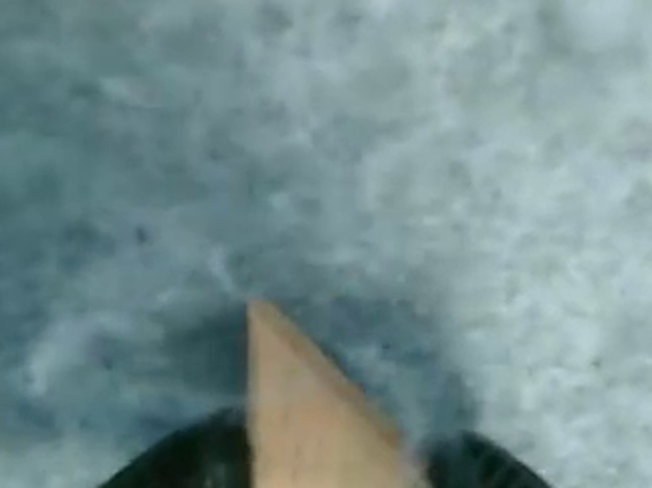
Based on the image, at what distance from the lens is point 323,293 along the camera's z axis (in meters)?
0.11

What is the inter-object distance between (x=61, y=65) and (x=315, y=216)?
3.2 centimetres

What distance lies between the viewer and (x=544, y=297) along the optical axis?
0.11 metres

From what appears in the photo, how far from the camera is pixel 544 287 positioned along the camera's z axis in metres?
0.11

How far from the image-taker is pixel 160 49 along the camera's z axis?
0.10 m

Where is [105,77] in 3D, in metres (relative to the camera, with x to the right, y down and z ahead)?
(-0.023, -0.018, 0.098)

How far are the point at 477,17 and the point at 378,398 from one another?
0.05 meters

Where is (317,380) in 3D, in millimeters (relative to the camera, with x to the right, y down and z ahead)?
(-1, 16, 109)

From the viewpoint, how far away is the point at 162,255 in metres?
0.11

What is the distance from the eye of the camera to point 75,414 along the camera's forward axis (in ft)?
0.38

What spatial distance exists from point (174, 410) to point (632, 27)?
70mm

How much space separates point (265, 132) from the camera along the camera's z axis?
100 mm

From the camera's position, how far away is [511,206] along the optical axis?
103 millimetres

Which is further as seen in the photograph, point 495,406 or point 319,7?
point 495,406

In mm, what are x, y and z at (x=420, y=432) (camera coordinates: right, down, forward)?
(12, 24, 114)

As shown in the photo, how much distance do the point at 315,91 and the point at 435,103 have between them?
0.01 m

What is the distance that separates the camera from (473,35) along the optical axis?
3.75 inches

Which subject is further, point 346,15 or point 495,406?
point 495,406
